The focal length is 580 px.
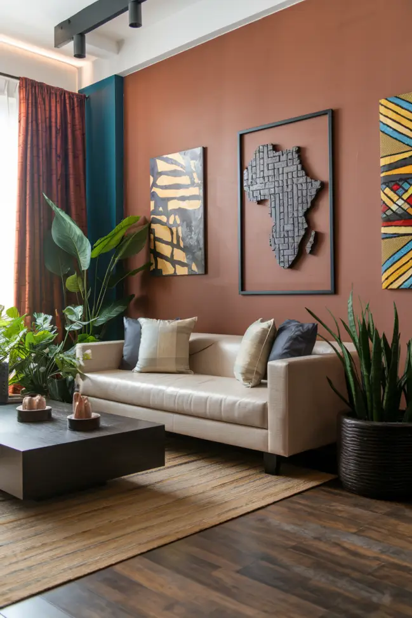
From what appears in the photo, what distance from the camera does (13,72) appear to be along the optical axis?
16.5 feet

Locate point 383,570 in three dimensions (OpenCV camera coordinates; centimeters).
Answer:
(58, 86, 189)

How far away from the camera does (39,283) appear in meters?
5.00

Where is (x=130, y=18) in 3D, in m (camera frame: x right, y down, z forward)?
(-0.50, -1.94, 3.86)

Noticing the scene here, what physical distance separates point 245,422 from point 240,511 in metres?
0.61

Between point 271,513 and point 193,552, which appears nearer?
point 193,552

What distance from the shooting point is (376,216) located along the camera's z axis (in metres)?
3.47

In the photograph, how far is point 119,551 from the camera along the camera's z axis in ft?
6.66

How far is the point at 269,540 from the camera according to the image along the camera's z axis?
215 centimetres

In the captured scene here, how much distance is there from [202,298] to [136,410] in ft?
4.07

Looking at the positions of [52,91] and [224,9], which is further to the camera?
[52,91]

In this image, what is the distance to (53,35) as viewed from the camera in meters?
4.88

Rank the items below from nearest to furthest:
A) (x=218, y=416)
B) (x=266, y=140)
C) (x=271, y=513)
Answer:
1. (x=271, y=513)
2. (x=218, y=416)
3. (x=266, y=140)

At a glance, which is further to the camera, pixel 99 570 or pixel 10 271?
pixel 10 271

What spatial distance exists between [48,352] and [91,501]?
2.07m

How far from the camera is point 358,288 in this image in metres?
3.56

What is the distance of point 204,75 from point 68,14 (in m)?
1.19

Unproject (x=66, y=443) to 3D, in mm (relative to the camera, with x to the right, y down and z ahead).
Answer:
(-587, 569, 2438)

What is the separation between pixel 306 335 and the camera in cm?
321

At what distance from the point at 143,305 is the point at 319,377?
2348mm

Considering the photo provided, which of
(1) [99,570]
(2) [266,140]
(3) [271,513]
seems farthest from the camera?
(2) [266,140]

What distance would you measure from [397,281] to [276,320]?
942 millimetres

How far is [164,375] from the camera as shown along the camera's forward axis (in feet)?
12.3
